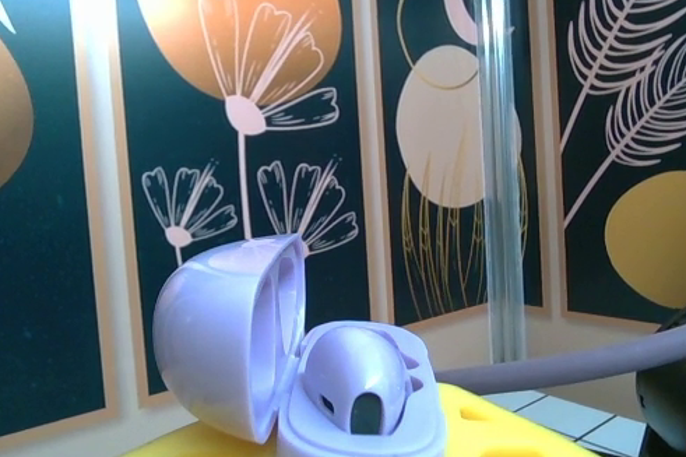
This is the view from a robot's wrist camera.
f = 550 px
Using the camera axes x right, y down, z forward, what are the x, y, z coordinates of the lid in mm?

(-14, 11, 65)

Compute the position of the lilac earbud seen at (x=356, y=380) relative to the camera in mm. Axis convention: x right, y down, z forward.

(1, 19, 64)

